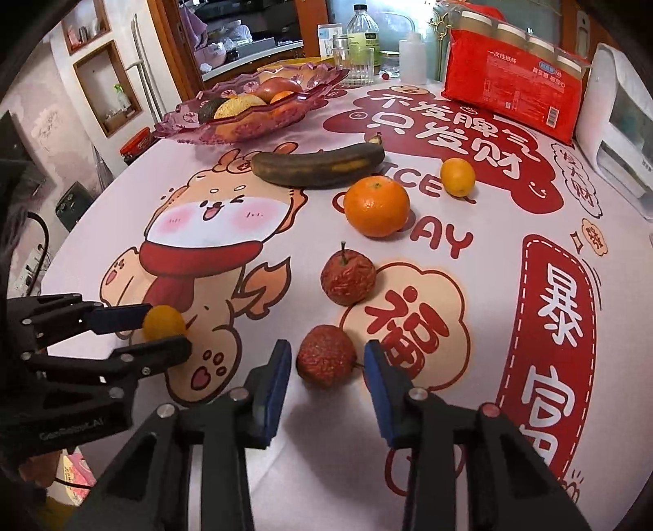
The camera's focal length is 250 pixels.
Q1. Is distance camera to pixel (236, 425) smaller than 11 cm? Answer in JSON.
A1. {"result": true}

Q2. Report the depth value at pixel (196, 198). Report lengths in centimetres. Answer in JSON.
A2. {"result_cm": 23.1}

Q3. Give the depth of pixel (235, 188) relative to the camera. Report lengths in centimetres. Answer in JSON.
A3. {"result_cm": 22.8}

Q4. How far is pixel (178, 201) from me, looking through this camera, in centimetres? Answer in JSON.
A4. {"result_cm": 23.5}

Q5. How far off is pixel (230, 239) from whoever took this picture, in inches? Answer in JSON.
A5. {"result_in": 7.5}

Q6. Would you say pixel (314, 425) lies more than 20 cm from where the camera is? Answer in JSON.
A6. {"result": false}

